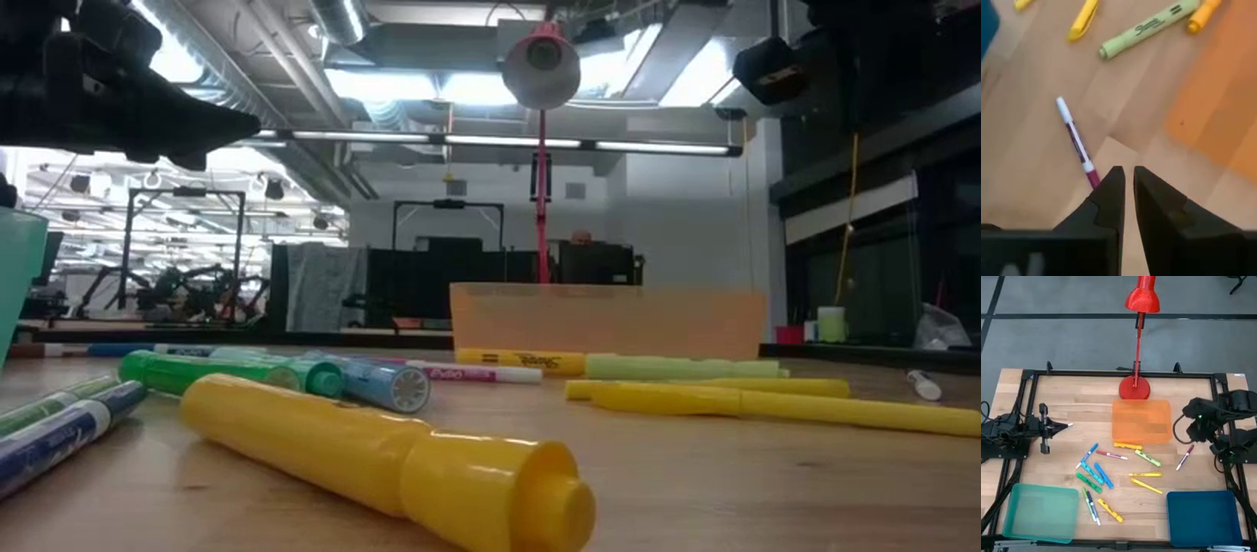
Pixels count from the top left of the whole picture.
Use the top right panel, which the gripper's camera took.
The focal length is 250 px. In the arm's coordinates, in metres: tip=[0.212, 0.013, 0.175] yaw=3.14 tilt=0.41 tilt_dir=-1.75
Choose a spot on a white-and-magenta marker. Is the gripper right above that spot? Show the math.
White-and-magenta marker: at (1076, 143)
Spot straight below the gripper: (1099, 159)
Error right in the image ≈ -0.027 m
Error up in the image ≈ 0.018 m
Image right, in the arm's axes = (cos(yaw), sin(yaw)) = (cos(3.14), sin(3.14)) = (-1.000, 0.002)
Image up, in the arm's axes = (-sin(yaw), cos(yaw)) = (-0.002, -1.000)
Move = error right · image right + error up · image up = -0.027 · (-1.000, 0.002) + 0.018 · (-0.002, -1.000) = (0.027, -0.018) m
New position = tip + move = (0.212, 0.013) + (0.027, -0.018) = (0.239, -0.005) m
Length of the move = √(0.027² + (-0.018)²) = 0.032 m
Lined up (within 0.02 m)? 0.032 ≥ 0.02, so no
